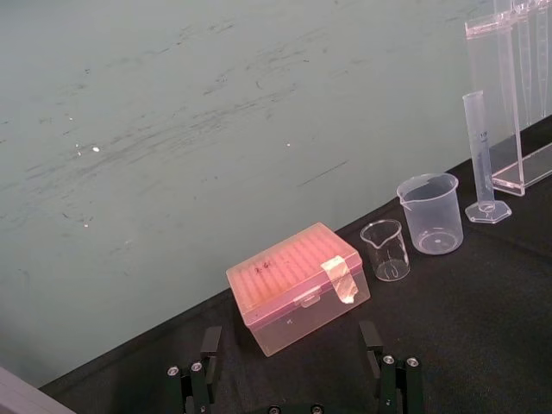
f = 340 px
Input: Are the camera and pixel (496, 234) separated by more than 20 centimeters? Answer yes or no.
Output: Yes.
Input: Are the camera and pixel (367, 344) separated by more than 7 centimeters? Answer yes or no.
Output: Yes.
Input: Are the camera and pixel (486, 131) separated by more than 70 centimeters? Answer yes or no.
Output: No.
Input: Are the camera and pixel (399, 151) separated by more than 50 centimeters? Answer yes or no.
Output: Yes.
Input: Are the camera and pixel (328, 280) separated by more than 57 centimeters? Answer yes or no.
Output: No.
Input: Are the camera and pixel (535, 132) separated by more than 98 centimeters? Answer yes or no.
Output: No.
